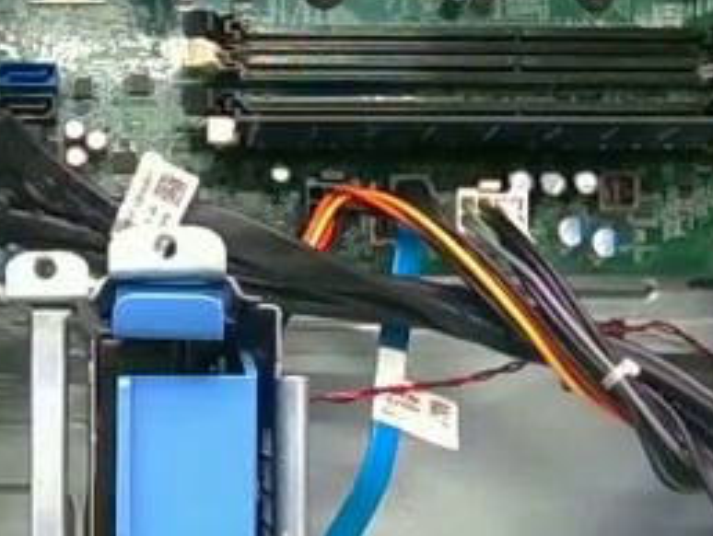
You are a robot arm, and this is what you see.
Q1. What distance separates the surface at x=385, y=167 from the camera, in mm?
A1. 312 mm

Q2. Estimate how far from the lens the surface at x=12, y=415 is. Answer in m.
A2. 0.30 m

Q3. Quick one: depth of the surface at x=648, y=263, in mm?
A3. 326 mm

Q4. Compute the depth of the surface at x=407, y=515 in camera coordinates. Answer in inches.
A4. 13 in

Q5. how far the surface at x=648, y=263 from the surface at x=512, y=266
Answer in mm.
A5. 69 mm

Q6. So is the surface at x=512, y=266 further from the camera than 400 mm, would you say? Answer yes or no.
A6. no

